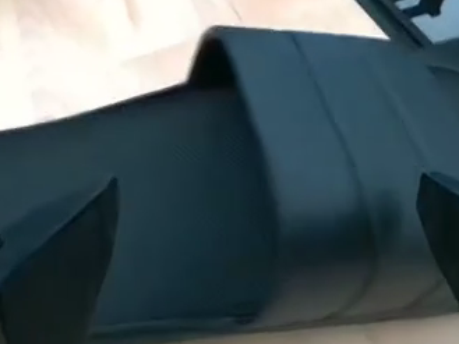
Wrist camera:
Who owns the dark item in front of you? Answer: I can't tell from the photo.
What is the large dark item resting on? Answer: It is lying on a pale, light-coloured surface.
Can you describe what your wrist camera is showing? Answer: A blurry close-up shows a large dark item with a broad raised band across it, lying on a pale surface, with dark gripper fingers at the left and right edges.
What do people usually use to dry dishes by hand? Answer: A dish towel
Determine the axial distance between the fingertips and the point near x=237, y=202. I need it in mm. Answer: 22mm in the pointing direction.
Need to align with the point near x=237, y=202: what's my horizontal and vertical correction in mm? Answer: 7mm to the left and 17mm down, then it's aligned.
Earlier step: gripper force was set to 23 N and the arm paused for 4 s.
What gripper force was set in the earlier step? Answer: 23 N
